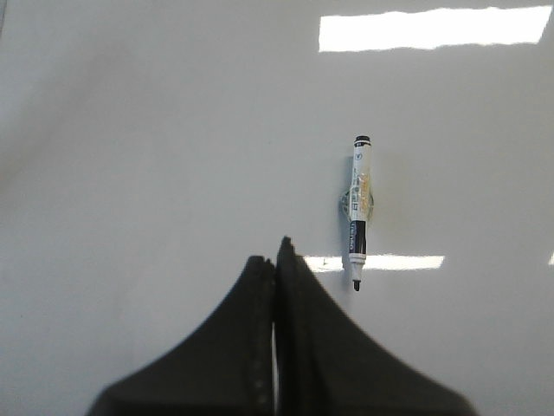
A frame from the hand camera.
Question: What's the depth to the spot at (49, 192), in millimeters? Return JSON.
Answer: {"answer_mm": 403}

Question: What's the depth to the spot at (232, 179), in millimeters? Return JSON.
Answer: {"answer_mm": 408}

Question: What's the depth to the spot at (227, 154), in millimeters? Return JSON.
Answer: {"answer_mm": 415}

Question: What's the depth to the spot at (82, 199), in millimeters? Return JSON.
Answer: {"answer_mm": 402}

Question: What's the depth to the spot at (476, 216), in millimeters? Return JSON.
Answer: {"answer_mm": 397}

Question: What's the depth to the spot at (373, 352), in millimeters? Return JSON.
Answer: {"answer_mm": 74}

